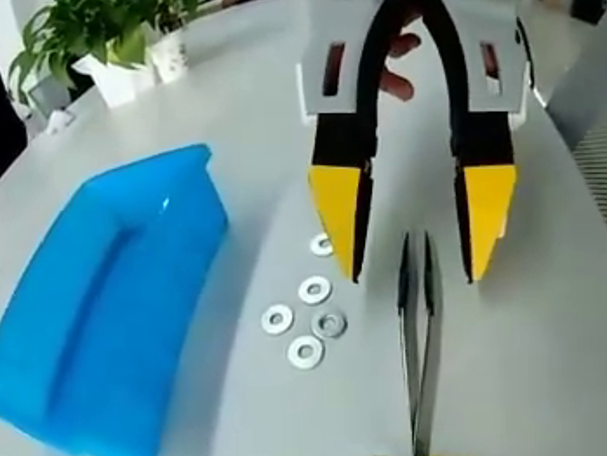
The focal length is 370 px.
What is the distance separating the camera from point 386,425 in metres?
0.12

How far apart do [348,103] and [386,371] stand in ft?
0.35

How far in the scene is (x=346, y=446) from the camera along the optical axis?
117 millimetres

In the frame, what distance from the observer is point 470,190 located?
12.6 cm

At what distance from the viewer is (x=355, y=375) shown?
137mm

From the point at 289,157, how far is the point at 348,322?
150 mm

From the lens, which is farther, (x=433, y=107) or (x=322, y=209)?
(x=433, y=107)

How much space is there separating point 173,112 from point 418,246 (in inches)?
15.38

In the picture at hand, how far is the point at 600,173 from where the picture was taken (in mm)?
200

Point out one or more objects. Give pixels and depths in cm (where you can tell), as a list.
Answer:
- container (93, 382)
- washers (310, 352): 15.0 cm

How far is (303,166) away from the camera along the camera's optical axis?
0.26 meters

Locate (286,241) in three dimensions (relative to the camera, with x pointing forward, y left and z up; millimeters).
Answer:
(204, 10, -7)

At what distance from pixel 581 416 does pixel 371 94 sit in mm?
156

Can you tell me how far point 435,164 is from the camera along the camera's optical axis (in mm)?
221

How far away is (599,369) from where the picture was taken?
0.10 meters

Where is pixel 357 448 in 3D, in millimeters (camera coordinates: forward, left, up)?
(115, -16, -79)

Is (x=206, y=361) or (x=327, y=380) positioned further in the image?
(x=206, y=361)

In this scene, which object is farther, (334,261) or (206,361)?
(334,261)
